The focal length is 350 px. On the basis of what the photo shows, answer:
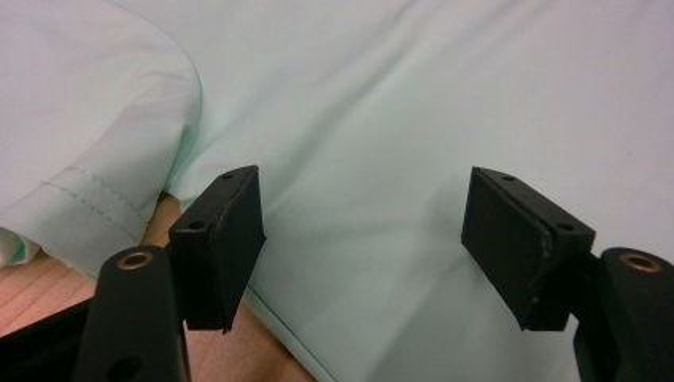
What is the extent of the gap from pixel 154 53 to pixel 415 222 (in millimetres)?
124

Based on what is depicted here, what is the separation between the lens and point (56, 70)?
0.453 feet

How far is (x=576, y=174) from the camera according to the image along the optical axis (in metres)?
0.117

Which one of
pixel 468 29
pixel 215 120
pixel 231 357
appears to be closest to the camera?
pixel 231 357

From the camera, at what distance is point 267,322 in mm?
96

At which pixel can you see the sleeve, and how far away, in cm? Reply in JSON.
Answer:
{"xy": [88, 136], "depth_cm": 11.1}

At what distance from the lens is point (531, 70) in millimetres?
139

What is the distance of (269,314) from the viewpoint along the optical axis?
9.6 cm

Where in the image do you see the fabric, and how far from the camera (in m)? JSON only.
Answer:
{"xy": [366, 239], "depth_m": 0.107}

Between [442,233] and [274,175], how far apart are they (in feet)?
0.190

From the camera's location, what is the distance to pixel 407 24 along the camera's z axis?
15.0cm

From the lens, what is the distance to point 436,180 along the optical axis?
116 mm

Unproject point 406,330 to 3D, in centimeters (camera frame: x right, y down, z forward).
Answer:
(1.9, 3.8, 9.5)

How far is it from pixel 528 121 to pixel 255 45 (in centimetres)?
11.4

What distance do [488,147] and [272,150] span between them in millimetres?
77

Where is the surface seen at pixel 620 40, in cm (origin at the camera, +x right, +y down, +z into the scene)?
(12.2, -6.5, 14.7)

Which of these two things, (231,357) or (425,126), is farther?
(425,126)

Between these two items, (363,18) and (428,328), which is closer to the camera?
(428,328)

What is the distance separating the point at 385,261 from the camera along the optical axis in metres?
0.103
